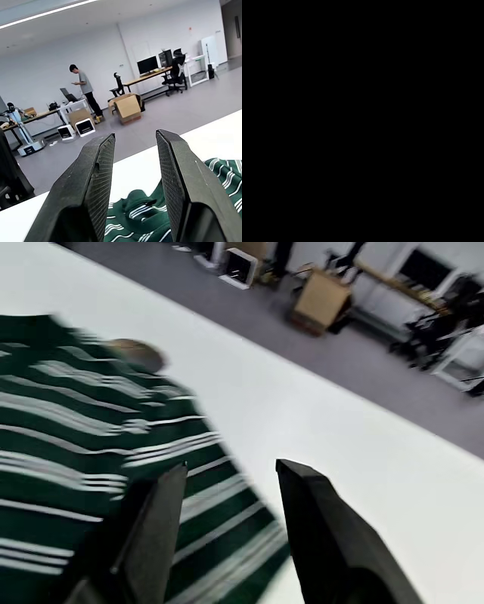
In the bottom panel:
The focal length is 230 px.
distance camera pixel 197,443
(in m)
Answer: I'd estimate 0.196 metres.
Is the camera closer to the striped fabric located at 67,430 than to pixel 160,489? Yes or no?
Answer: No
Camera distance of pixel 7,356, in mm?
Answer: I'd say 182 millimetres.
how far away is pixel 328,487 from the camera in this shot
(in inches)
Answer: Close to 2.8 inches.
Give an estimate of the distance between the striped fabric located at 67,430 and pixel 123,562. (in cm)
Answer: roughly 15.0 centimetres
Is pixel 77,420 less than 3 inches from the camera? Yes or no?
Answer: No
